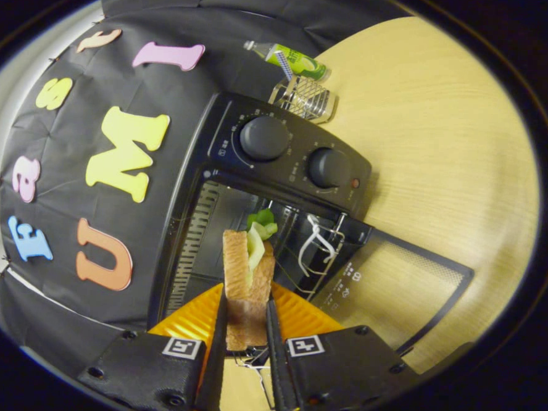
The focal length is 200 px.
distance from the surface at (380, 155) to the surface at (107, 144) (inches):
33.0
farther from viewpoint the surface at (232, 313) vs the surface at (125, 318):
surface at (125, 318)
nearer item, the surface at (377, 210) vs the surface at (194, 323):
surface at (194, 323)
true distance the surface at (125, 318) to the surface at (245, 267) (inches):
35.3
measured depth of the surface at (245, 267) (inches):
4.6
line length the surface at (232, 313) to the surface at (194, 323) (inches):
1.1
